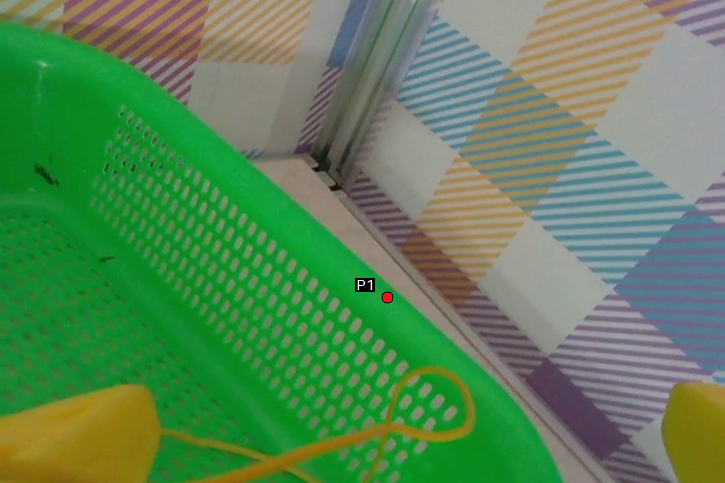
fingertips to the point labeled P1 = 141 mm
